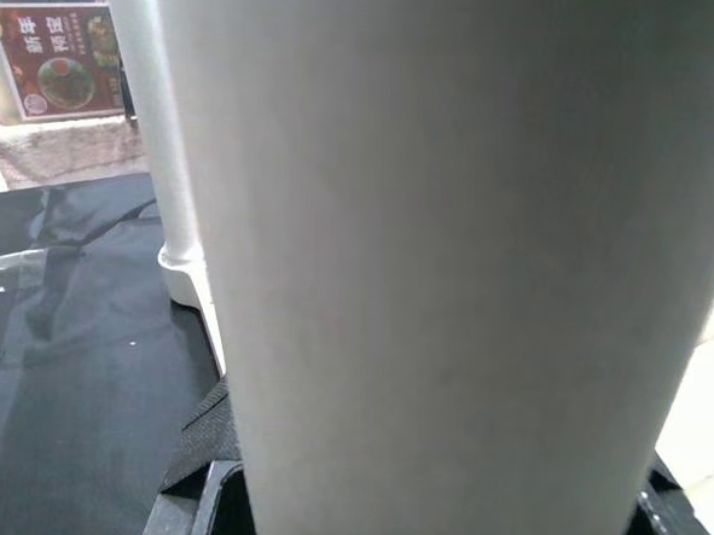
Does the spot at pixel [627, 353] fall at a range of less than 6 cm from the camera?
yes

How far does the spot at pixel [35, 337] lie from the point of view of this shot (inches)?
14 in

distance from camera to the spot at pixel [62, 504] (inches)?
10 in

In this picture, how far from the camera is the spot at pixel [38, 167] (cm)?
88 cm

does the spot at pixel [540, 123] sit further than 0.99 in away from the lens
yes

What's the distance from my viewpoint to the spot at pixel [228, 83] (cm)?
4 cm

